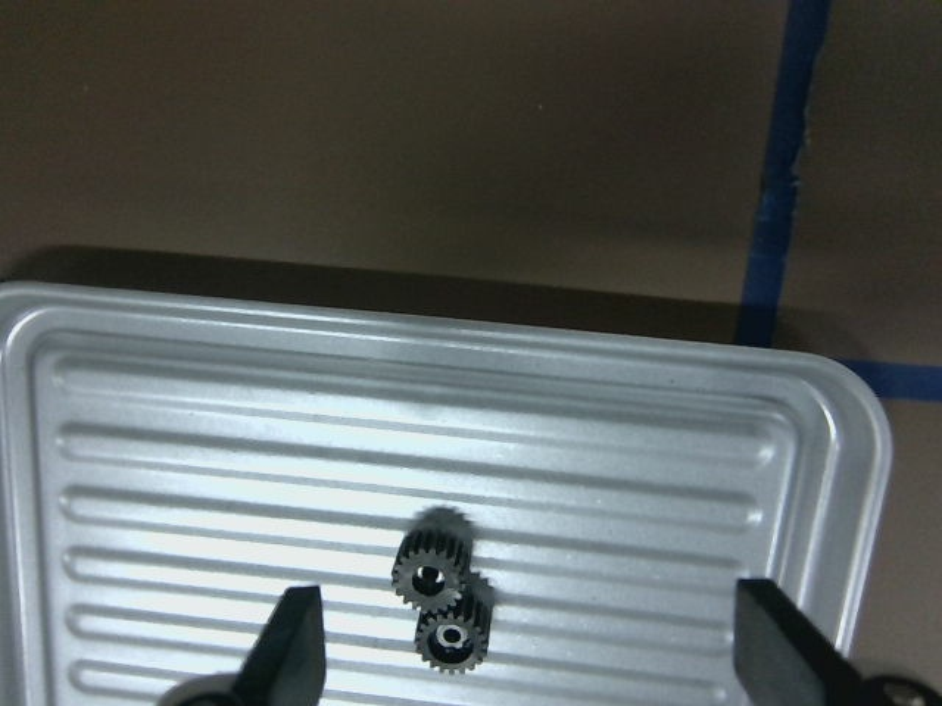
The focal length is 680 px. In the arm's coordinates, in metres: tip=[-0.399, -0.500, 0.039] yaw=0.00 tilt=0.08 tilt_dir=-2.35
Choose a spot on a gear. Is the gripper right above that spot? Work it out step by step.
Gear: pixel (430, 569)
Where the gripper would land: (522, 525)
Gap right in the image ≈ -0.027 m
Gap up in the image ≈ -0.011 m
Image right, in the arm's axes = (cos(yaw), sin(yaw)) = (cos(0.00), sin(0.00)) = (1.000, 0.000)
Image up, in the arm's axes = (-sin(yaw), cos(yaw)) = (0.000, 1.000)
Move = gap right × image right + gap up × image up = -0.027 × (1.000, 0.000) + (-0.011) × (0.000, 1.000) = (-0.027, -0.011) m
Target = tip + move = (-0.399, -0.500) + (-0.027, -0.011) = (-0.426, -0.511) m
Distance to move = √((-0.027)² + (-0.011)²) = 0.029 m
Lined up (within 0.02 m)? 0.029 ≥ 0.02, so no
